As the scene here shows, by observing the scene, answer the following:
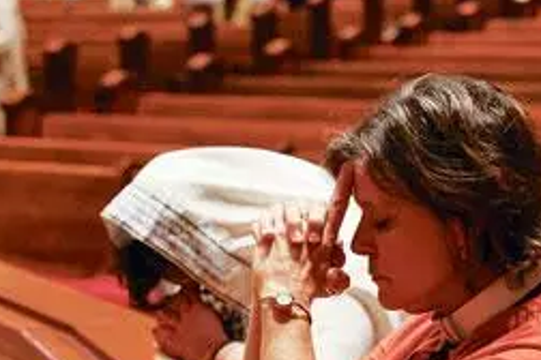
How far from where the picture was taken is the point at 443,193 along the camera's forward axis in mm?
2078

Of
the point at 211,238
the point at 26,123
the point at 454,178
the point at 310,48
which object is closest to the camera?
the point at 454,178

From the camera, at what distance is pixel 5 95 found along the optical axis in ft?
30.7

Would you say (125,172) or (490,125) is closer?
(490,125)

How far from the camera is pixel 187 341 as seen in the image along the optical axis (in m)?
2.84

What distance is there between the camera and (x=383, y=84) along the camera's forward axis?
924 cm

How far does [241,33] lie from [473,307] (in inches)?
375

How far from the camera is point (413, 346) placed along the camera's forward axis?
2.29 meters

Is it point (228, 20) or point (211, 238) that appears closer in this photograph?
point (211, 238)

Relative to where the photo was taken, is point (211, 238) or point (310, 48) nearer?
point (211, 238)

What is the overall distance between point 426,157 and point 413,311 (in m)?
0.19

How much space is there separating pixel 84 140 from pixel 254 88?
83.4 inches

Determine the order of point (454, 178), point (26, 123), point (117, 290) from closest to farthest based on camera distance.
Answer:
point (454, 178) → point (117, 290) → point (26, 123)

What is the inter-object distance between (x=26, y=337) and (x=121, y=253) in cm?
52

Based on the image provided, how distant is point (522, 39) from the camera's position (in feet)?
35.0

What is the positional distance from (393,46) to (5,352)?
8594 millimetres

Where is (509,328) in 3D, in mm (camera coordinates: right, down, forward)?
(245, 153, 2104)

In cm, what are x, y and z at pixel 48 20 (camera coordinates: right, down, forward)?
(-140, -101, 1310)

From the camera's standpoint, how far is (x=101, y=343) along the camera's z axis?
3.15 metres

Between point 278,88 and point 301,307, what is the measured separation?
7.64m

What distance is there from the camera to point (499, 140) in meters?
2.08

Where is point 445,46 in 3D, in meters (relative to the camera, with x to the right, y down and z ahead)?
(0.93, -0.71, 10.94)

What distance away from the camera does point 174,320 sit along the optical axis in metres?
2.85
